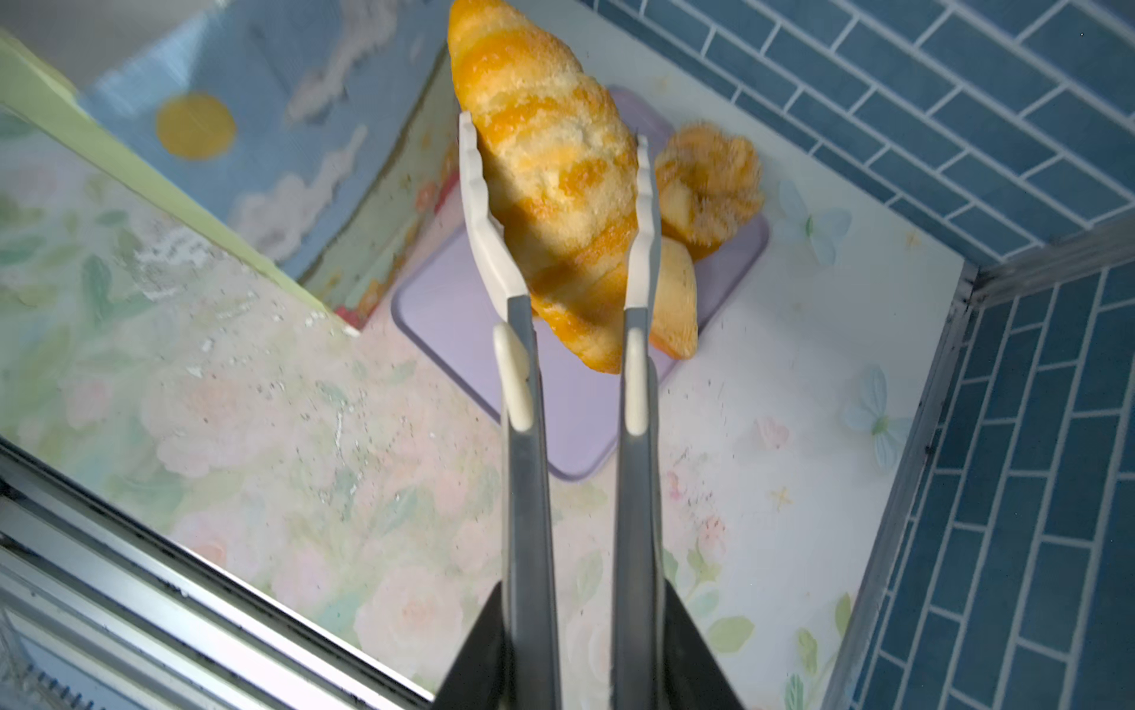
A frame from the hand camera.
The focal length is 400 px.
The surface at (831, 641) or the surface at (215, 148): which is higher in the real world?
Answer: The surface at (215, 148).
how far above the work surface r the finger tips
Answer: About 12.7 inches.
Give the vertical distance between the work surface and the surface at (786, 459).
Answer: About 0.0 inches.
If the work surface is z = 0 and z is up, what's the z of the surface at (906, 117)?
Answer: About 3.5 inches.
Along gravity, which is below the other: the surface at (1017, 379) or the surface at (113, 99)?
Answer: The surface at (1017, 379).
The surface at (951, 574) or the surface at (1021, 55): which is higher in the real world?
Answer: The surface at (1021, 55).
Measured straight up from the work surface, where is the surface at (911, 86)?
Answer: About 4.5 inches.
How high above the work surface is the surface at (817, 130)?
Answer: About 1.1 inches.
